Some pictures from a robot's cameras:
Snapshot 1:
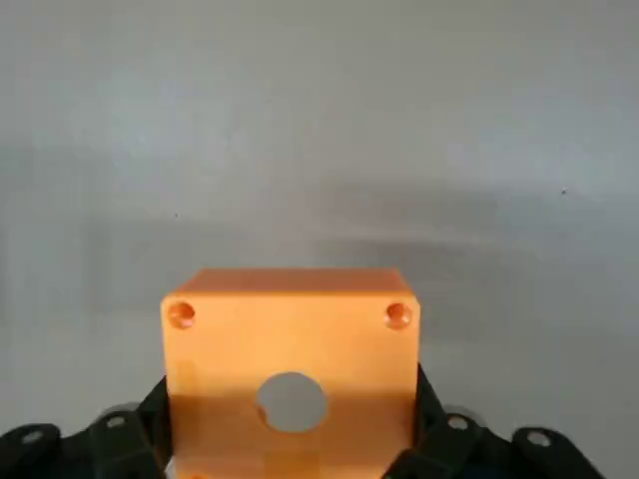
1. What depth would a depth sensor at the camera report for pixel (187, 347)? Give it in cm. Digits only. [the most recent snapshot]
11.5
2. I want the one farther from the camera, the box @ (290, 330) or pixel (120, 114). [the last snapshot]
pixel (120, 114)
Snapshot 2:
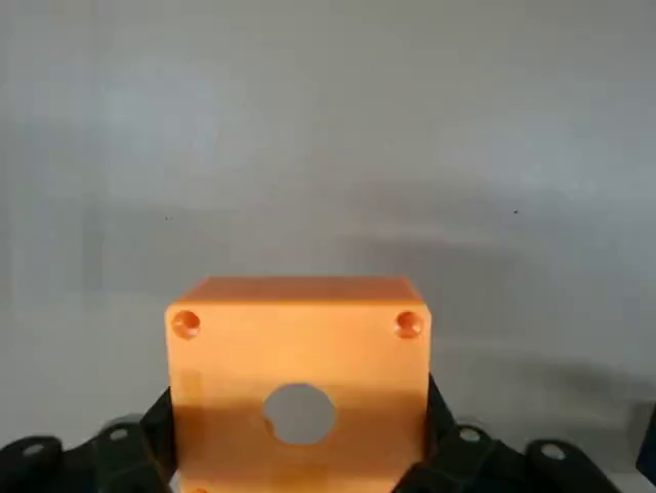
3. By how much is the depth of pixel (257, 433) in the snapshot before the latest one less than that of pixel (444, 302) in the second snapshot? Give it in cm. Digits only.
24.2
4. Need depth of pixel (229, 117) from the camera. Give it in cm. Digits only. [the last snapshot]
32.5
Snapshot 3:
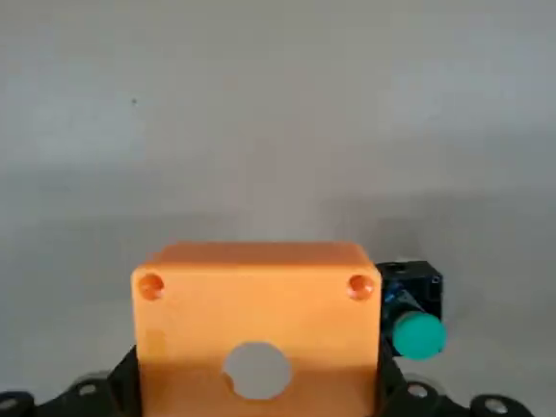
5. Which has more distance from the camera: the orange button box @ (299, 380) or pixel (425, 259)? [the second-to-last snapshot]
pixel (425, 259)
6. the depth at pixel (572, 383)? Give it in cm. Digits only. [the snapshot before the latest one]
37.9
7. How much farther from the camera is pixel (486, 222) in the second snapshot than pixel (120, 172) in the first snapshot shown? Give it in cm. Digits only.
5.0
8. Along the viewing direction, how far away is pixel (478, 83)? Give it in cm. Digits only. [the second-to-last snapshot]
32.1
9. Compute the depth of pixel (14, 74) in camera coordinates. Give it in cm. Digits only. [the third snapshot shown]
31.9
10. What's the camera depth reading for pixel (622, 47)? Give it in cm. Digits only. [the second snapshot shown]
31.6
